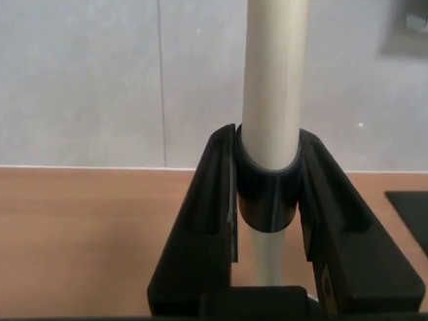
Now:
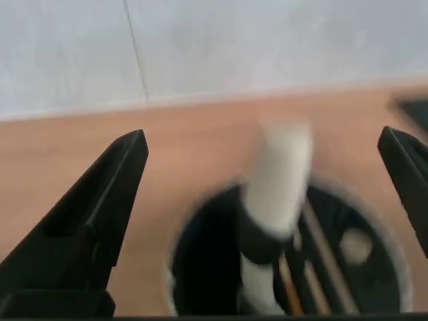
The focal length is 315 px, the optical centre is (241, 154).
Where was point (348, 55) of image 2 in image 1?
[353, 146]
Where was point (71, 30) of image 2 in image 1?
[108, 102]
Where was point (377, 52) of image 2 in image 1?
[379, 145]
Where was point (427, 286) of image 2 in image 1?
out of view
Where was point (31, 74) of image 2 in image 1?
[64, 133]
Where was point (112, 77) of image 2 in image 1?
[136, 143]
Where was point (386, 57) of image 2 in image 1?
[387, 150]
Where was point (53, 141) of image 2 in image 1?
[75, 200]
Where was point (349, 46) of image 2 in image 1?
[354, 138]
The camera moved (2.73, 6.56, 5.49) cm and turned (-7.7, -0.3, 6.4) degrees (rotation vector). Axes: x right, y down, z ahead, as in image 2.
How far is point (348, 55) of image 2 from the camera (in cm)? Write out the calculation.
Match in image 1: (353, 146)
Lens distortion: small
Without the rotation = (353, 146) rotated by (7.7, 0.3, -6.4) degrees = (353, 90)
Shift in y = 90 − 55 = 35 px
Pixels from centre = 90 − 154 = -64 px
Depth = (focal length × move down − pixels from centre × move ahead) ÷ shift = (315 × 6.56 − (-64) × 5.49) ÷ 35 = (2066.4 − (-351.36)) ÷ 35 = 2417.76 ÷ 35 = 69.1 cm
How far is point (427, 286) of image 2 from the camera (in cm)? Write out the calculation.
Match in image 1: out of view, so can't triangulate
Depth ≈ 38.5 cm
